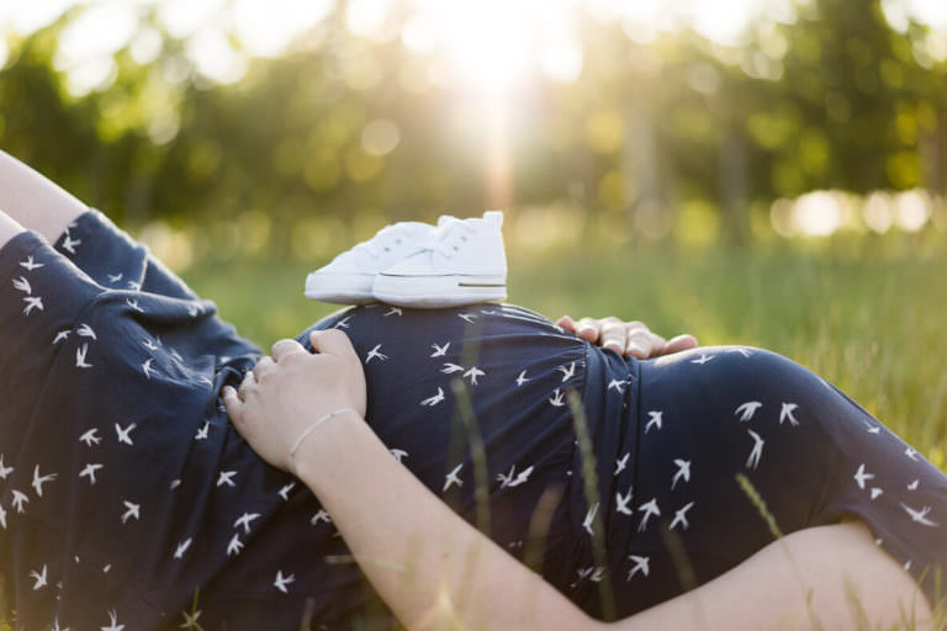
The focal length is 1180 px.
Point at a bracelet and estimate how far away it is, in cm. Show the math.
Position in the image: (310, 431)
Endpoints: (290, 456), (350, 408)
Size in pixels = sqrt((350 - 290)^2 + (456 - 408)^2) = 77 px
True size: about 5.3 cm
Depth = focal length * true size / size in pixels = 1180 * 5.3 / 77 = 81.2 cm
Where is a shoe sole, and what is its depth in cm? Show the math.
Position in the image: (439, 290)
Endpoints: (373, 291), (506, 290)
Size in pixels = sqrt((506 - 373)^2 + (291 - 290)^2) = 133 px
True size: about 10.2 cm
Depth = focal length * true size / size in pixels = 1180 * 10.2 / 133 = 90.5 cm
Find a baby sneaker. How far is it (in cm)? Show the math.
Position in the image: (450, 266)
Endpoints: (377, 298), (502, 244)
Size in pixels = sqrt((502 - 377)^2 + (298 - 244)^2) = 136 px
True size: about 10.6 cm
Depth = focal length * true size / size in pixels = 1180 * 10.6 / 136 = 92.0 cm
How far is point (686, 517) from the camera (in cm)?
83.0
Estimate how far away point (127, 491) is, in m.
0.817
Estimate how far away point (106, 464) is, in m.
0.815
